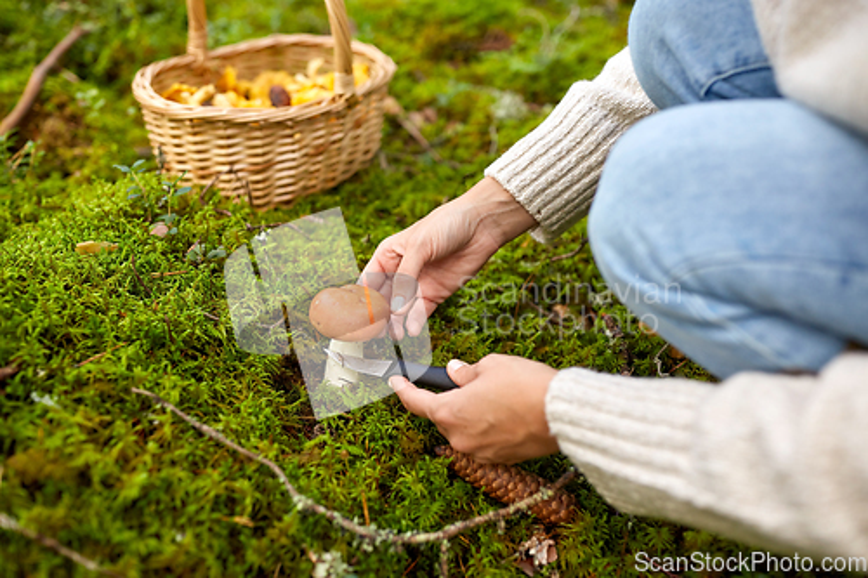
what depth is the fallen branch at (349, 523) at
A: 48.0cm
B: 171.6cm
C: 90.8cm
A
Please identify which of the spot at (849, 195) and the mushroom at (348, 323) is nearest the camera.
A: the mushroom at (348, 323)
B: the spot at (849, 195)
B
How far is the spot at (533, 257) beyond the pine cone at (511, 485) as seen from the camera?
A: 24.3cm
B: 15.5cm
A
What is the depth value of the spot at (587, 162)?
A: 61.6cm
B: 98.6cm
A
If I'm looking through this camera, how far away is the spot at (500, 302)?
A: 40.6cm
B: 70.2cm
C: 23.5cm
B
